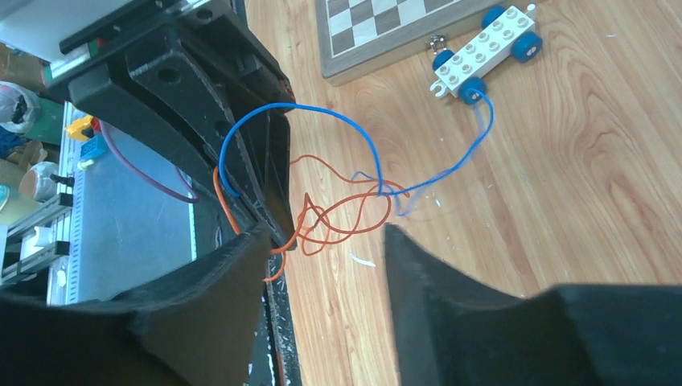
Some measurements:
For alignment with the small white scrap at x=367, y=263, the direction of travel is right.
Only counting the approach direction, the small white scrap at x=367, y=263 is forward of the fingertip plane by 105 millimeters.
